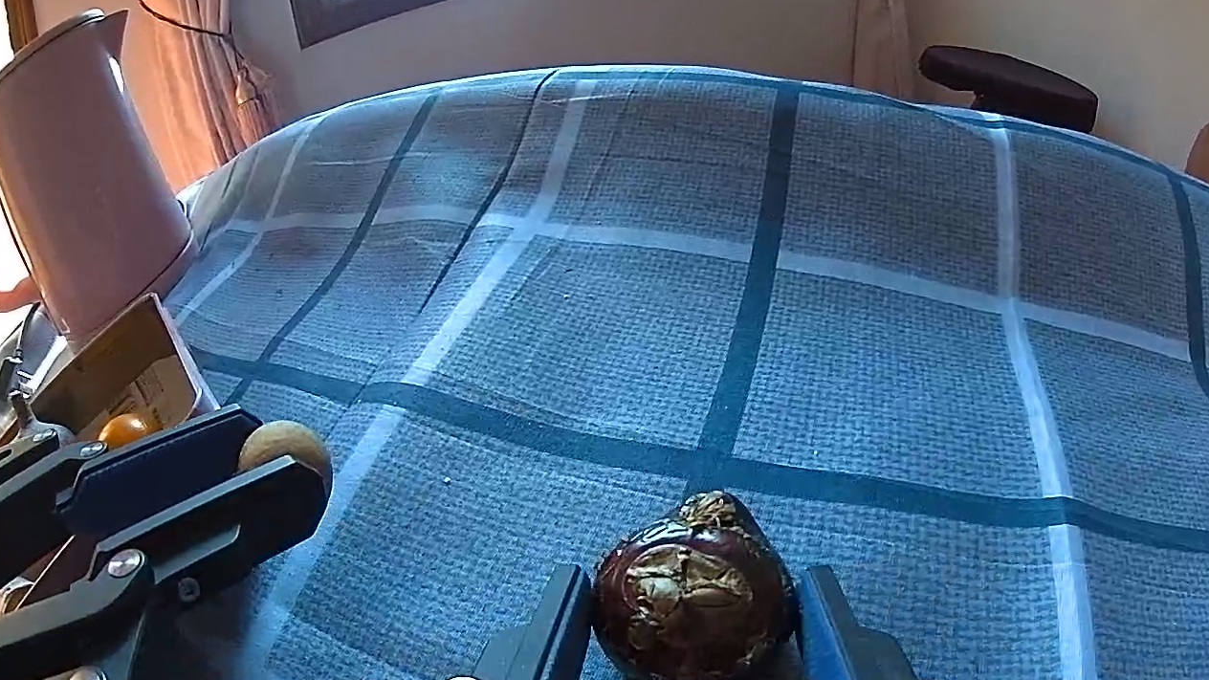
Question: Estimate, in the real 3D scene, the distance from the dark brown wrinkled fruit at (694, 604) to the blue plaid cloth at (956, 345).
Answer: 14.9 cm

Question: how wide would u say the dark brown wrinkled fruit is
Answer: 4.0 cm

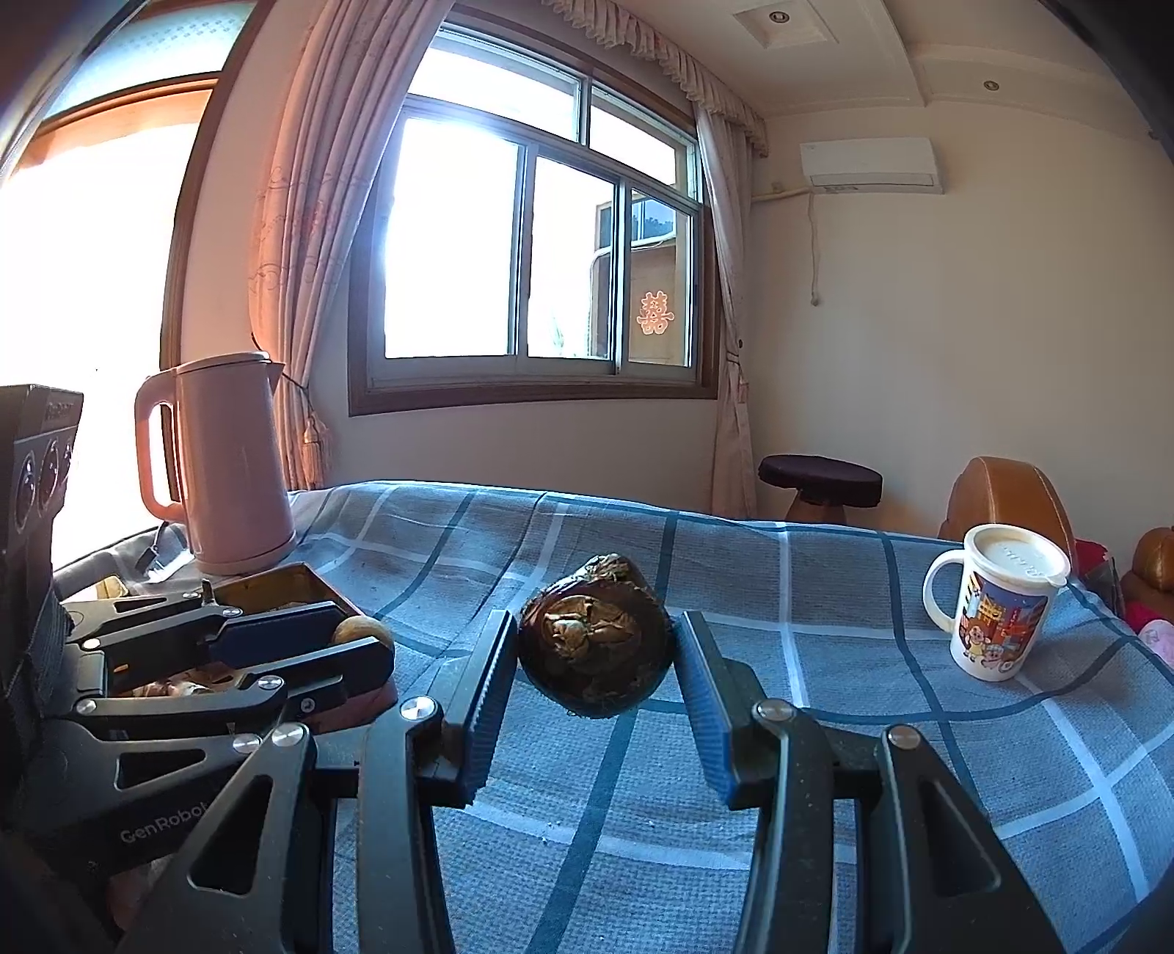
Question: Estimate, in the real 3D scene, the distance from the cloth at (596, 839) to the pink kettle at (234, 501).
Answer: 45.5 cm

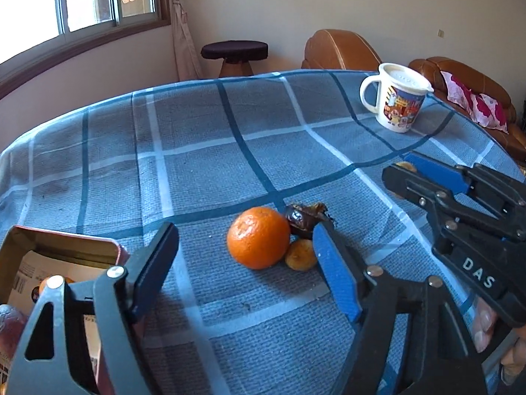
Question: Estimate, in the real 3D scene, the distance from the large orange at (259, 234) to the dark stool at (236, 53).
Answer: 186.3 cm

